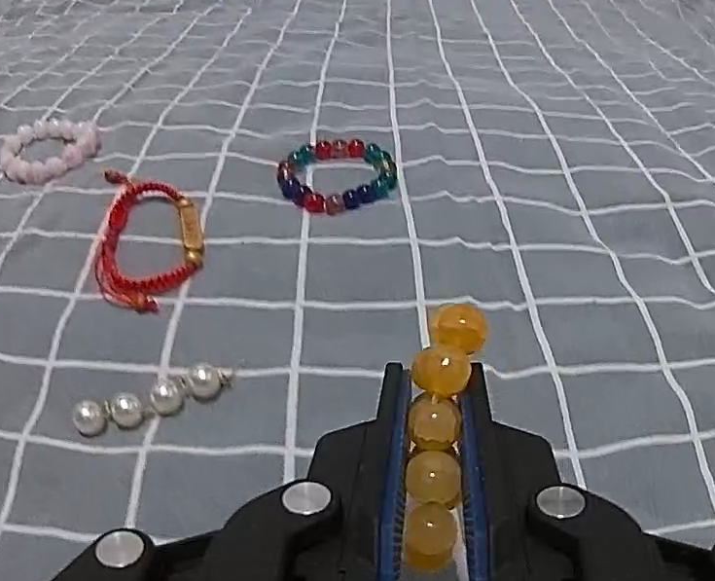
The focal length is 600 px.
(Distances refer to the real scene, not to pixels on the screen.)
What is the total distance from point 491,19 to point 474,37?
6.6 centimetres

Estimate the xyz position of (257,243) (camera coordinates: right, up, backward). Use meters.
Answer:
(-0.046, 0.021, -0.270)

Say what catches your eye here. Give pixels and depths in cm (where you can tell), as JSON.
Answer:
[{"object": "yellow bead bracelet", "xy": [439, 431]}, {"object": "grey checked bedspread", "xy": [619, 188], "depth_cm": 30.9}, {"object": "multicolour bead bracelet", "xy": [339, 175]}, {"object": "red cord bracelet", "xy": [152, 241]}, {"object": "short pearl strand", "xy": [152, 397]}, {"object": "pink bead bracelet", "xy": [52, 149]}]

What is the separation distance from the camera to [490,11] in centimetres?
59.8

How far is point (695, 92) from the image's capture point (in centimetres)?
42.7

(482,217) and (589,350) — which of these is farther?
(482,217)

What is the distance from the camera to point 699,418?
19.7cm

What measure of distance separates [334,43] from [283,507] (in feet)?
1.57

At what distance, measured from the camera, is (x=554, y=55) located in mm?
490

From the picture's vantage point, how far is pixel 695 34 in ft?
1.96

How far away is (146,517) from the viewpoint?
168mm

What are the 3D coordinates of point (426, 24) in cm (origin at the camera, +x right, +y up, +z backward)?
(6.4, 26.3, -55.2)

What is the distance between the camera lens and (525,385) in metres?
0.21

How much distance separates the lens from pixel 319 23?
1.768ft

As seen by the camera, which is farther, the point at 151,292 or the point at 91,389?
the point at 151,292

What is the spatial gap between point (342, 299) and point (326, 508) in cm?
17.6

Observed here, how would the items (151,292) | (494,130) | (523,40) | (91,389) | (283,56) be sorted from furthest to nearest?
(523,40) → (283,56) → (494,130) → (151,292) → (91,389)

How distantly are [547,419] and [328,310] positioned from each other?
0.10 m
